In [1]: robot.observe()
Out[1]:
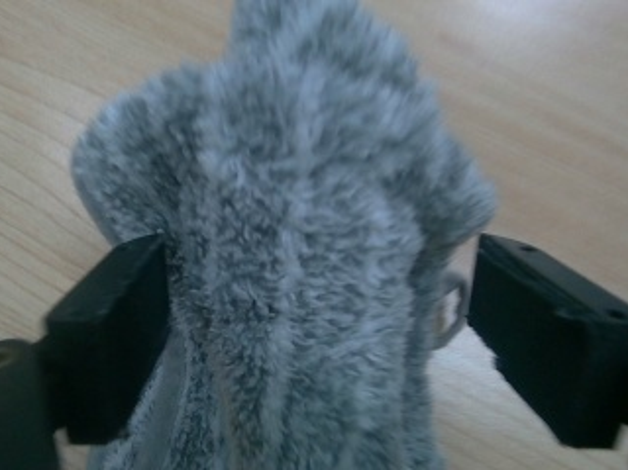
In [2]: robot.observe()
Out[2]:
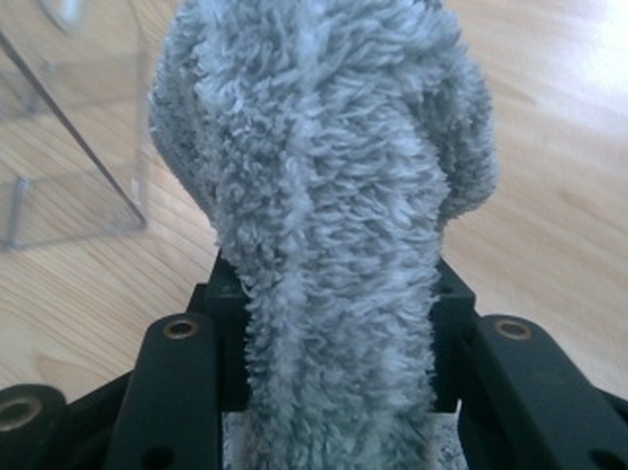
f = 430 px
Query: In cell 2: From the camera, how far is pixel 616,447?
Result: approximately 50 millimeters
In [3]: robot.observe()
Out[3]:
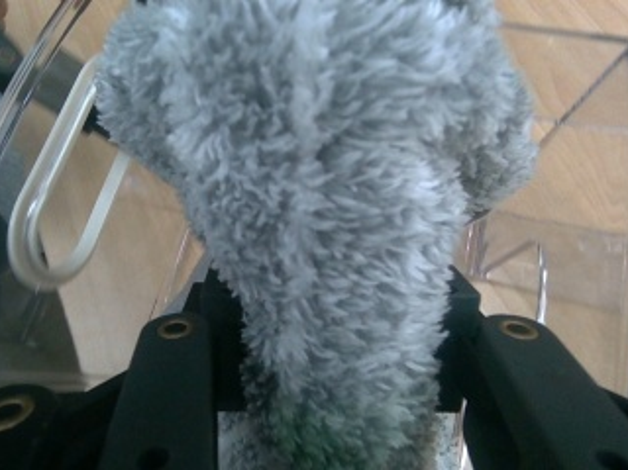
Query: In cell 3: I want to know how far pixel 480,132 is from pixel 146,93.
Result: approximately 51 millimeters
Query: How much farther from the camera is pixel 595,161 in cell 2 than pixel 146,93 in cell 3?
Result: 184 millimeters
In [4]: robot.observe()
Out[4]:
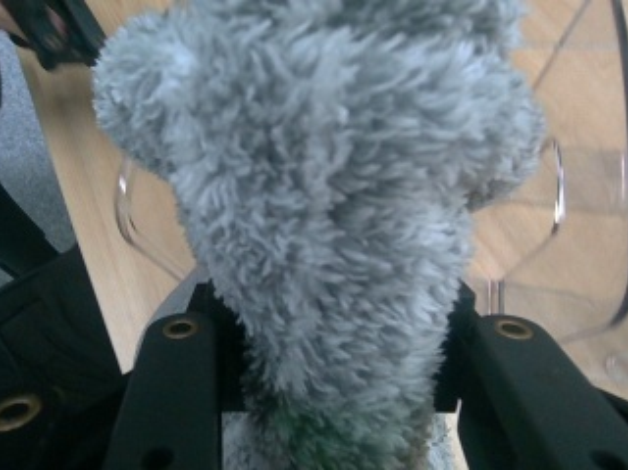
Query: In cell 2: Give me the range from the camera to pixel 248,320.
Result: approximately 75 millimeters
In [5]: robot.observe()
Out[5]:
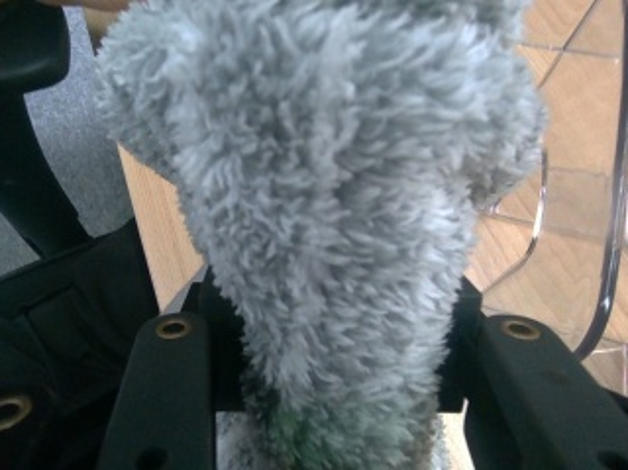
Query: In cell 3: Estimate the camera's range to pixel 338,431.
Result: approximately 73 millimeters
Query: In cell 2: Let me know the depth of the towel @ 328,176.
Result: approximately 69 millimeters
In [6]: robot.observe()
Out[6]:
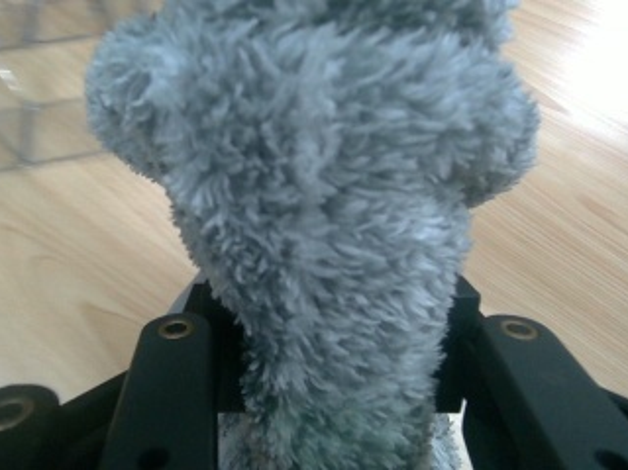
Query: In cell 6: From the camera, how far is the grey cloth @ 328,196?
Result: approximately 64 millimeters
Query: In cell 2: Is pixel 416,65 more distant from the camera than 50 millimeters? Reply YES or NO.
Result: YES
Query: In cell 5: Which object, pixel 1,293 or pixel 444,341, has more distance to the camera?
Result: pixel 1,293
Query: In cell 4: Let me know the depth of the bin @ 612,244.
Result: approximately 262 millimeters
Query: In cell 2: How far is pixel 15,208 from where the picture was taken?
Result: approximately 240 millimeters
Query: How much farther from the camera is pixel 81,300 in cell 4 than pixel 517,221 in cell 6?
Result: 99 millimeters
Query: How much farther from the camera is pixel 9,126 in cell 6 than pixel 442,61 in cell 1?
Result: 69 millimeters
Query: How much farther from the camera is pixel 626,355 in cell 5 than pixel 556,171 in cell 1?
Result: 54 millimeters
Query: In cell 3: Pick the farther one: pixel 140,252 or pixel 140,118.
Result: pixel 140,252
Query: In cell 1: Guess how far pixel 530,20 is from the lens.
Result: approximately 196 millimeters
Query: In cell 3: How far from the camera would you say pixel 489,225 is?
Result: approximately 247 millimeters
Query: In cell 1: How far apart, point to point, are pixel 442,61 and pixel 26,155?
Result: approximately 172 millimeters
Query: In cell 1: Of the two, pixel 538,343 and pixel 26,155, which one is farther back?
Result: pixel 26,155
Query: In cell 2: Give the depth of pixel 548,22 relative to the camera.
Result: approximately 295 millimeters
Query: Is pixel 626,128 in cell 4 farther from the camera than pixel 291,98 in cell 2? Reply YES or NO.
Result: YES
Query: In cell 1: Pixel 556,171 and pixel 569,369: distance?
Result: approximately 125 millimeters
